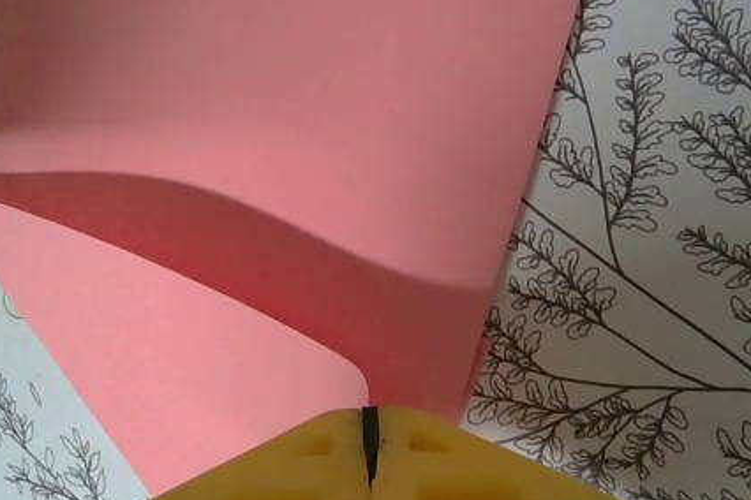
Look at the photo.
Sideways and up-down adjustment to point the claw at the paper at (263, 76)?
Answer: Left by 1.8 cm, then up by 3.7 cm
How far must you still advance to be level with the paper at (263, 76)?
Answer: 5.0 cm
